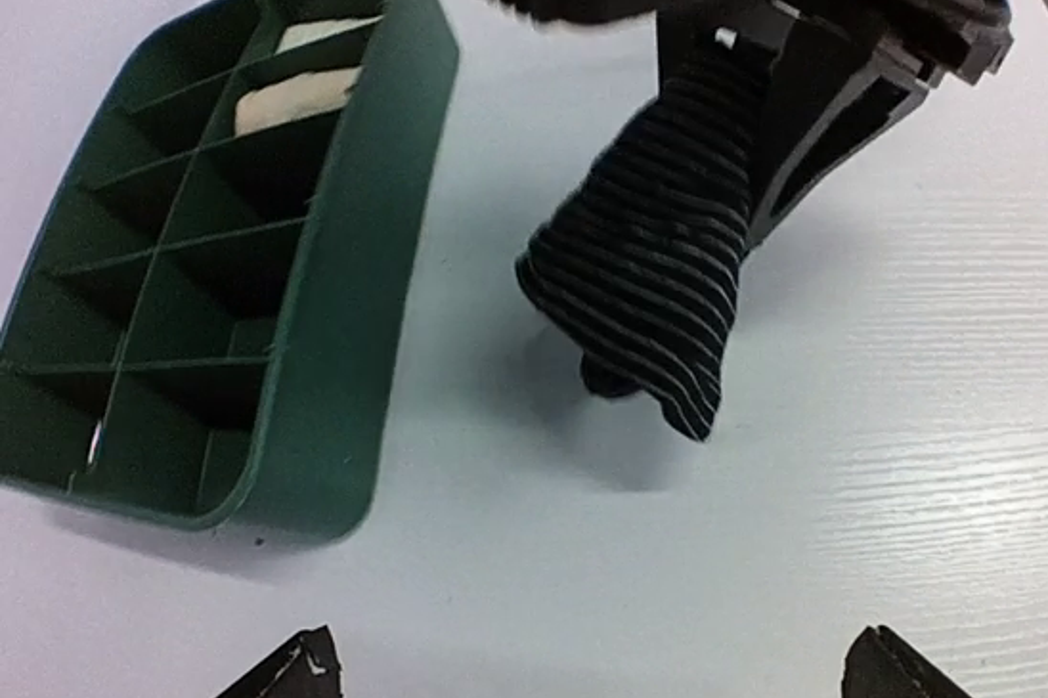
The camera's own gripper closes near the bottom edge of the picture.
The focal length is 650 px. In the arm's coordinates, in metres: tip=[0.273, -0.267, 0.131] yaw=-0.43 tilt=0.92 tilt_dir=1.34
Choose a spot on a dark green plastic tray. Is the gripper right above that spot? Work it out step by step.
Dark green plastic tray: at (201, 331)
Going straight down, the gripper lands at: (688, 652)
Error right in the picture ≈ -0.226 m
Error up in the picture ≈ 0.134 m
Picture right, in the arm's axes = (cos(yaw), sin(yaw)) = (cos(-0.43), sin(-0.43)) = (0.909, -0.417)
Picture up, in the arm's axes = (-sin(yaw), cos(yaw)) = (0.417, 0.909)
Move = error right × picture right + error up × picture up = -0.226 × (0.909, -0.417) + 0.134 × (0.417, 0.909) = (-0.150, 0.216) m
Target = tip + move = (0.273, -0.267) + (-0.150, 0.216) = (0.123, -0.051) m
Length of the move = √((-0.150)² + 0.216²) = 0.263 m
Lined up (within 0.02 m)? 0.263 ≥ 0.02, so no
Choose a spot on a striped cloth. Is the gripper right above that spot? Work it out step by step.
Striped cloth: at (635, 261)
Going straight down, the gripper lands at: (688, 652)
Error right in the picture ≈ 0.002 m
Error up in the picture ≈ 0.100 m
Picture right, in the arm's axes = (cos(yaw), sin(yaw)) = (cos(-0.43), sin(-0.43)) = (0.909, -0.417)
Picture up, in the arm's axes = (-sin(yaw), cos(yaw)) = (0.417, 0.909)
Move = error right × picture right + error up × picture up = 0.002 × (0.909, -0.417) + 0.100 × (0.417, 0.909) = (0.044, 0.090) m
Target = tip + move = (0.273, -0.267) + (0.044, 0.090) = (0.317, -0.177) m
Length of the move = √(0.044² + 0.090²) = 0.100 m
Lined up (within 0.02 m)? 0.100 ≥ 0.02, so no
